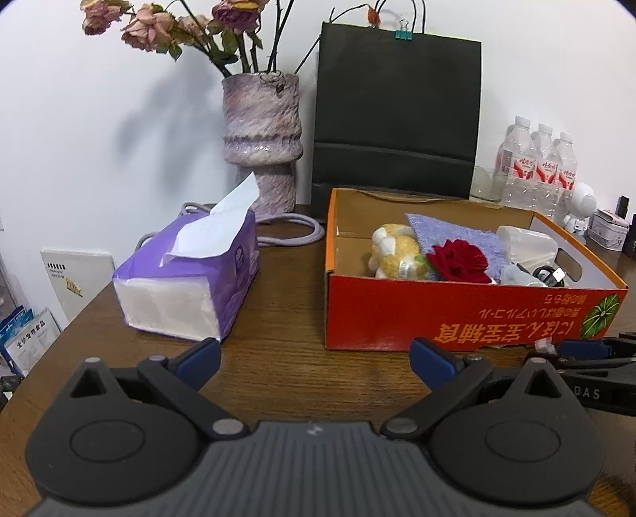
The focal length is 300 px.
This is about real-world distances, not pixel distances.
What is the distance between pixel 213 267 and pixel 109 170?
60.7cm

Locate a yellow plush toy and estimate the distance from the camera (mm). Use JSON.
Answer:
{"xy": [398, 250], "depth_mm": 247}

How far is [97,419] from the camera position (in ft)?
0.162

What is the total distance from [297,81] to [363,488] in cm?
48.9

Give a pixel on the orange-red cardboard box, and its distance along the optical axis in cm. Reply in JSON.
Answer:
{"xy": [437, 318], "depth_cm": 20.2}

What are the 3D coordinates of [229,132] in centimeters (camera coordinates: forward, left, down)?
(40.8, 13.1, -20.6)

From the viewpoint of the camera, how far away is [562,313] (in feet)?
0.633

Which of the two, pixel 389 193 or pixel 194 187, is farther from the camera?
pixel 194 187

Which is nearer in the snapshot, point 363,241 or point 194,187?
point 363,241

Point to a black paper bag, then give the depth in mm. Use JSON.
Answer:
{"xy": [398, 111], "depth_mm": 383}

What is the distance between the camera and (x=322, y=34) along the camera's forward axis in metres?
0.336

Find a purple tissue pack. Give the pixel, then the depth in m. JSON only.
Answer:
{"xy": [191, 278], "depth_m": 0.199}

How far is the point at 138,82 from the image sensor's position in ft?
1.537

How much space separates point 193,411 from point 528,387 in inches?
3.78

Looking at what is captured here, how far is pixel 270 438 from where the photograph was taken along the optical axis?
5.5cm

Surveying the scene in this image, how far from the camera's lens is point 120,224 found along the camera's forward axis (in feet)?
2.097

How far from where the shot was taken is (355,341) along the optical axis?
0.721 ft

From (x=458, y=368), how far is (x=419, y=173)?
382mm

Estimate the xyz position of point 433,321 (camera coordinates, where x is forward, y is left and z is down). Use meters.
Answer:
(0.203, -0.086, 0.040)

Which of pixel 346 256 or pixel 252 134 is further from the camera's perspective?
pixel 252 134

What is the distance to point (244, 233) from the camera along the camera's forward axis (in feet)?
0.904
